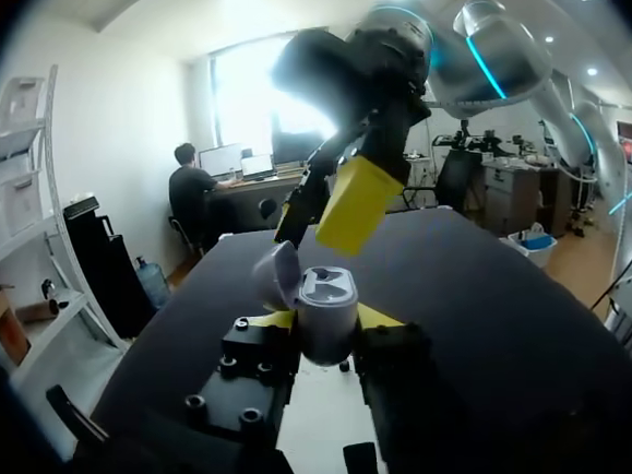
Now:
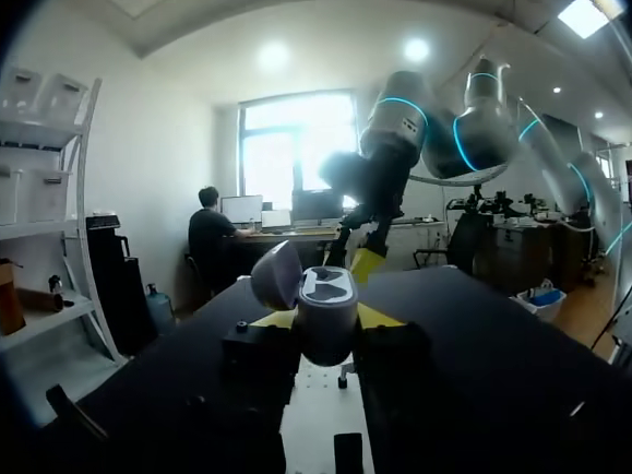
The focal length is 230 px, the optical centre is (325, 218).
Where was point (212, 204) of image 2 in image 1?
[189, 161]
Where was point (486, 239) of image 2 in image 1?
[475, 177]
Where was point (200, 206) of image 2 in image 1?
[177, 165]
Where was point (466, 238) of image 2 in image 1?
[455, 175]
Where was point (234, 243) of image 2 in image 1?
[216, 196]
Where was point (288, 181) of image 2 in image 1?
[266, 125]
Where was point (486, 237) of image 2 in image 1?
[475, 175]
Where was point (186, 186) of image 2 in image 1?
[159, 146]
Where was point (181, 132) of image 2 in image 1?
[150, 94]
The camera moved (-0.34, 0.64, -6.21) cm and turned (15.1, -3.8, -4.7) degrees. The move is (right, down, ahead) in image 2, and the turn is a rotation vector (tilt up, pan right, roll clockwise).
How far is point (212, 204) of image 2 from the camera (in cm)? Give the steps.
Same point in image 1: (189, 161)
Lens distortion: too large to triangulate
Depth ≈ 209.0 cm
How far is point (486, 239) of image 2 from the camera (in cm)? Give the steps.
Same point in image 1: (475, 177)
Lens distortion: too large to triangulate
Depth ≈ 167.1 cm
